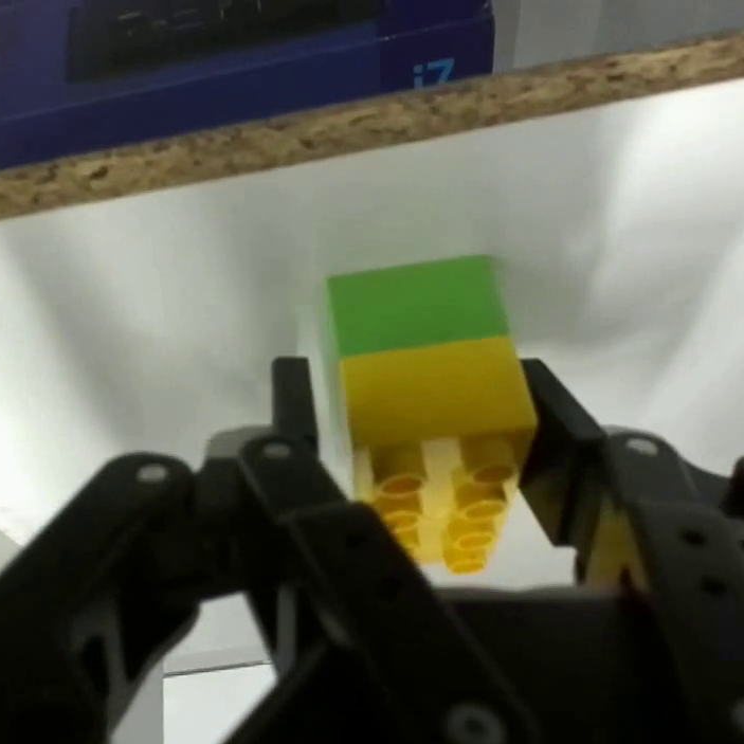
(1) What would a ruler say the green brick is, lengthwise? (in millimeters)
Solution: 33 millimetres
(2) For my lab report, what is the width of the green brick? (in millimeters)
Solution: 17 millimetres
